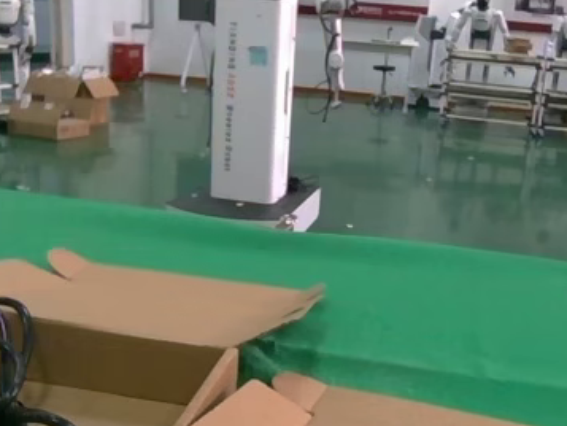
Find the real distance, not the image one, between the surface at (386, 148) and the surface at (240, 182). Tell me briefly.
Around 2.5 meters.
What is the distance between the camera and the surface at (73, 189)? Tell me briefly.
I'd say 3.7 meters.
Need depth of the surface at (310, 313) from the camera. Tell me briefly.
The camera is 0.6 meters from the surface at (310, 313).
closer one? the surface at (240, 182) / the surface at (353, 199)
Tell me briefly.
The surface at (240, 182) is the nearer one.
